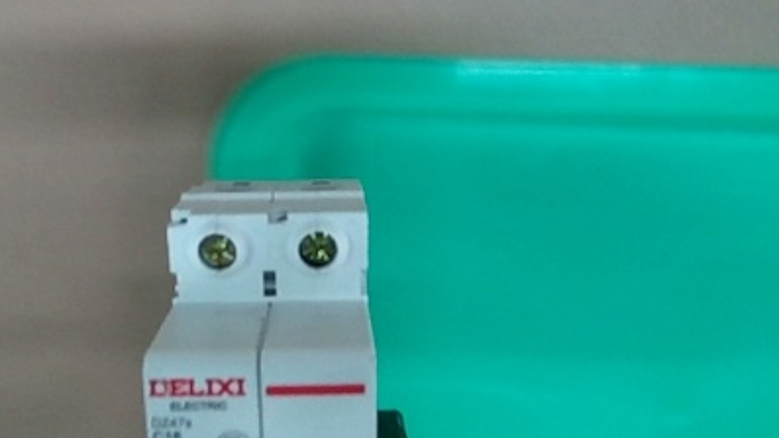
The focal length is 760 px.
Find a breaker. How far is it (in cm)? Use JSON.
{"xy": [259, 360], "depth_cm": 11.9}
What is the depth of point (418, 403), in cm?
28.0
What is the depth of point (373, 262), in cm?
26.8
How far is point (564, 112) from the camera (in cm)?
24.1
